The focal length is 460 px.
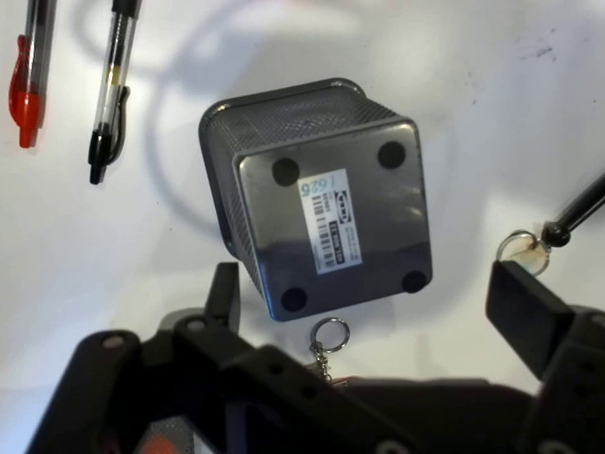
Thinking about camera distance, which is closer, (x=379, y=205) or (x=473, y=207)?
(x=379, y=205)

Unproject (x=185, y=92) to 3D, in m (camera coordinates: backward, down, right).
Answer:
(-0.250, -0.074, -0.064)

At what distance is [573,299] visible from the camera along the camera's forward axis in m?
0.34

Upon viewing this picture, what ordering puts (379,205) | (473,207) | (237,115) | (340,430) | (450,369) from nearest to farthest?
(340,430) → (379,205) → (237,115) → (473,207) → (450,369)

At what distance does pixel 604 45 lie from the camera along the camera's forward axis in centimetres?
29.0

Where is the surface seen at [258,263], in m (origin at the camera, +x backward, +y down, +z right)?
(-0.172, 0.014, -0.017)

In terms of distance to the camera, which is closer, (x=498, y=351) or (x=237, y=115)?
(x=237, y=115)

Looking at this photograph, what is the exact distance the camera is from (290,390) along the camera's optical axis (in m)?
0.09

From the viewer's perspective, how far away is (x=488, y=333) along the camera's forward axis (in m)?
0.34

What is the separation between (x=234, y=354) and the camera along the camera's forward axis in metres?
0.10

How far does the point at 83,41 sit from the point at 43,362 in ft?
0.63

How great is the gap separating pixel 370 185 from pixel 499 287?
0.06 m

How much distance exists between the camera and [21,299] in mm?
266

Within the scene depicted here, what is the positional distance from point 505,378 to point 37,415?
32.9cm

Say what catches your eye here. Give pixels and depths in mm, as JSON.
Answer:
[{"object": "printed label", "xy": [330, 221], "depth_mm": 172}]

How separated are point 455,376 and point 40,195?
30.4cm

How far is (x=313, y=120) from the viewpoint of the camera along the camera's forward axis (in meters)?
0.19

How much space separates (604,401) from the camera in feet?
0.28
